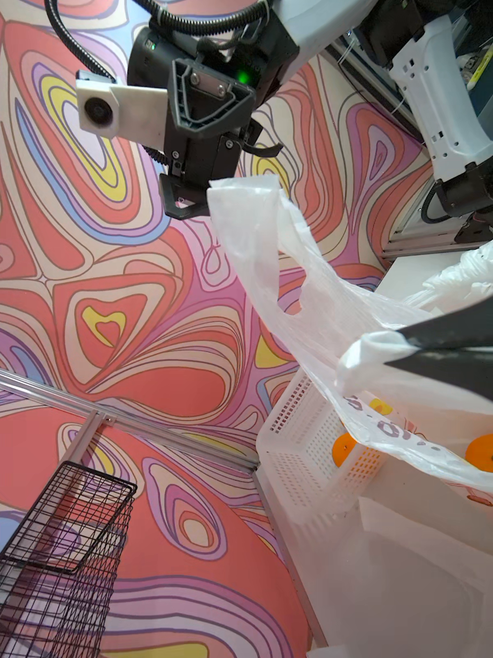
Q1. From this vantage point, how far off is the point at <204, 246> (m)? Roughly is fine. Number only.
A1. 0.69

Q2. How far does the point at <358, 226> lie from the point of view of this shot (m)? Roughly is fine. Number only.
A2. 0.77

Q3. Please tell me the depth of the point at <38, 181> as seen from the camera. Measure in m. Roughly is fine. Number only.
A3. 0.60

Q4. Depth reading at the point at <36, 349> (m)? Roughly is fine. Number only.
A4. 0.66

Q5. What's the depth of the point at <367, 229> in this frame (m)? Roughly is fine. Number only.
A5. 0.78

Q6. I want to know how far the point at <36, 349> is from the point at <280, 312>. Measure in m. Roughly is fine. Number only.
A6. 0.71

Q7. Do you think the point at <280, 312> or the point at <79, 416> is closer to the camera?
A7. point at <280, 312>

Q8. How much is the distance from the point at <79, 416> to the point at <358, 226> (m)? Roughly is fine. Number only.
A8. 0.85

